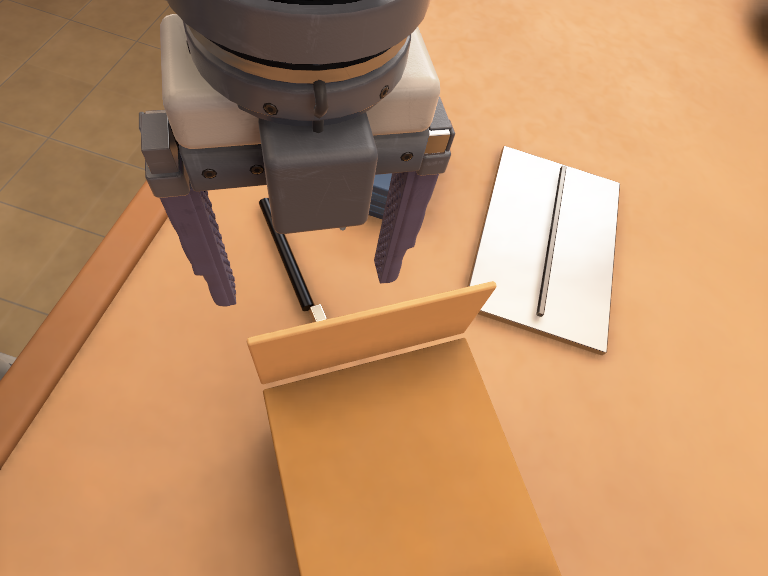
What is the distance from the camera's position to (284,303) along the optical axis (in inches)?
22.05

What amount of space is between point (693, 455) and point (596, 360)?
14.2 centimetres

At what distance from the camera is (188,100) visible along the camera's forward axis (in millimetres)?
131

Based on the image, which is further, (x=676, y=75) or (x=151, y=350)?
(x=676, y=75)

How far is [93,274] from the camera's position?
53.6 centimetres

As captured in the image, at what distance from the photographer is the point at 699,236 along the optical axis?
0.691m

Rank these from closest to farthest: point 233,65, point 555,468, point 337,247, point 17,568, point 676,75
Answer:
point 233,65 → point 17,568 → point 555,468 → point 337,247 → point 676,75

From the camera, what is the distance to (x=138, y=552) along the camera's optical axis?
1.412 feet

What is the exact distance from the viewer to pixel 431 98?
0.485 feet

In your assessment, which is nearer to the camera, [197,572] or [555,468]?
[197,572]

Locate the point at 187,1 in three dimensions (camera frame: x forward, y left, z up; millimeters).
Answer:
(105, 43, 63)

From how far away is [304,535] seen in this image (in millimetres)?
339

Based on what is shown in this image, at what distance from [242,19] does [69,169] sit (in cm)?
195.3

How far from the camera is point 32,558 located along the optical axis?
0.419m

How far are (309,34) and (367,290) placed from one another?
481 mm

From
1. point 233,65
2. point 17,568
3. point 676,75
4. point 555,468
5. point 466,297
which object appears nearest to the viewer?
point 233,65

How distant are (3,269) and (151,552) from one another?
1470 millimetres

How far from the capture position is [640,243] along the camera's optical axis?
0.671 m

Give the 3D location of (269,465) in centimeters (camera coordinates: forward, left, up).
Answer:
(47.8, 11.4, -17.7)

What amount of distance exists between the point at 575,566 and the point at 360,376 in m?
0.298

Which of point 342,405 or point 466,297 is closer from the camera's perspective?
point 466,297

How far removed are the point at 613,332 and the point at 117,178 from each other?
1.710m

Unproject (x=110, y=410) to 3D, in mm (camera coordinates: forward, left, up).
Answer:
(482, 276, -123)
